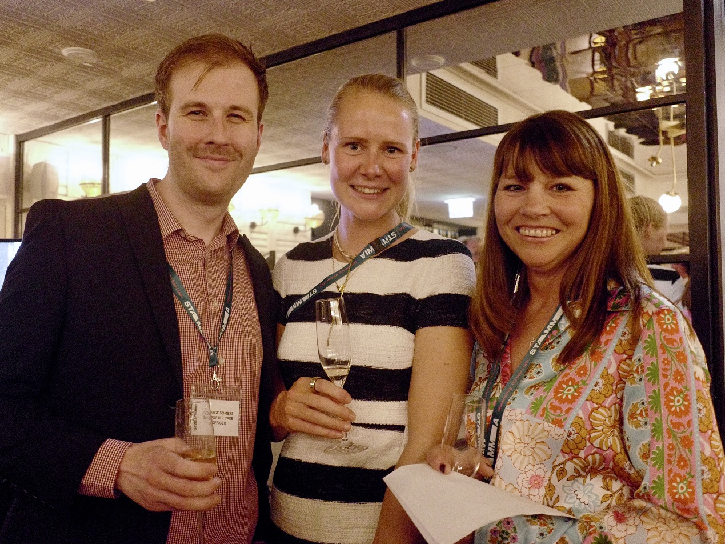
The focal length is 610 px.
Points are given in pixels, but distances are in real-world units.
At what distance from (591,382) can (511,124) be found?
2088 millimetres

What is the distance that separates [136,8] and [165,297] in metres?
3.11

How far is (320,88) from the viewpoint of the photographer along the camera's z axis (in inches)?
192

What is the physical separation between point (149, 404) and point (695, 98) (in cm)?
239

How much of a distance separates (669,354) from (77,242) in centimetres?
129

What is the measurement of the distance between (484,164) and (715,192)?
120 cm

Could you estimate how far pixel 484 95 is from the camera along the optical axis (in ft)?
11.3

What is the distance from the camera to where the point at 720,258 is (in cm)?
244

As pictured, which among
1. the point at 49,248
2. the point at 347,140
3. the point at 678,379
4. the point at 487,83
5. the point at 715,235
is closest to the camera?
the point at 678,379

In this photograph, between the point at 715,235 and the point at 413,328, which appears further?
the point at 715,235

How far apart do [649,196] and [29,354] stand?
7.97 ft

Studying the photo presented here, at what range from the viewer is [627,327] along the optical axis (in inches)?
50.7

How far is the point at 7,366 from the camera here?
125 cm

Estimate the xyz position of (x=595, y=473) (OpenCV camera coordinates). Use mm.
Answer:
(479, 415, 1267)

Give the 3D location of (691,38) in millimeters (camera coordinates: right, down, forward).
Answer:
(1347, -959, 2529)

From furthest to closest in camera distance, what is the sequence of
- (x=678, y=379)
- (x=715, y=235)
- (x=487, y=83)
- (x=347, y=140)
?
1. (x=487, y=83)
2. (x=715, y=235)
3. (x=347, y=140)
4. (x=678, y=379)

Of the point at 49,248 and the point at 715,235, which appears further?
the point at 715,235

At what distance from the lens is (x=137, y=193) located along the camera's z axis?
1615 mm

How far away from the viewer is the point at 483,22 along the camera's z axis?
3.66m

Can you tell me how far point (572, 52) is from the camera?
3.23 meters

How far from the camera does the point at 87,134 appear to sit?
6.40 meters

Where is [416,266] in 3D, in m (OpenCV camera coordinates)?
(0.14, -0.01, 1.55)

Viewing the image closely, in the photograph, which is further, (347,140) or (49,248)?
(347,140)
